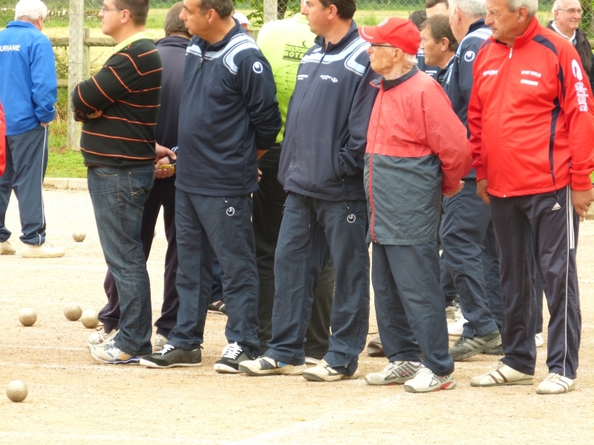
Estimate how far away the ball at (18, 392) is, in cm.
1495.0
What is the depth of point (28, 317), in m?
18.15
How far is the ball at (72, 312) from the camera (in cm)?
1835.0
